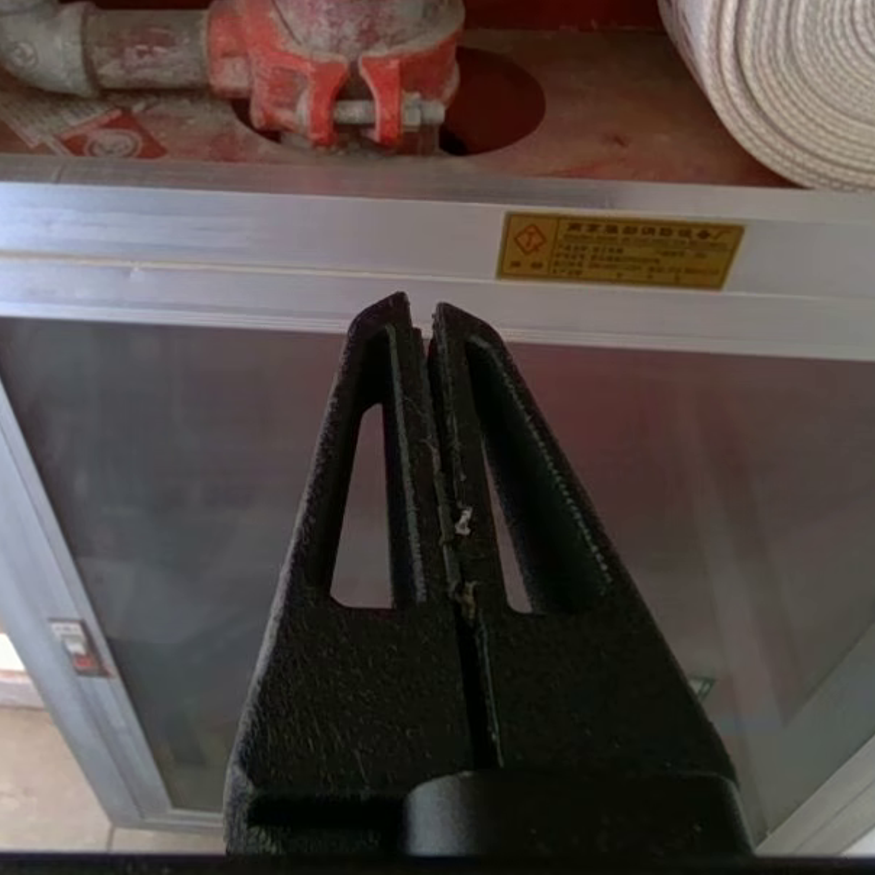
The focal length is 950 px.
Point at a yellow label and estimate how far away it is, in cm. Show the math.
Position in the image: (600, 249)
Opposite edges: (501, 244), (733, 256)
Size in pixels = sqrt((733 - 501)^2 + (256 - 244)^2) = 232 px
Actual size: about 9.0 cm
Distance from the camera = focal length * actual size / size in pixels = 950 * 9.0 / 232 = 36.9 cm
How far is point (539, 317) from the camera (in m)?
0.397
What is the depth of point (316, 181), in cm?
37.3
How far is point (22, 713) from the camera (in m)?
1.197
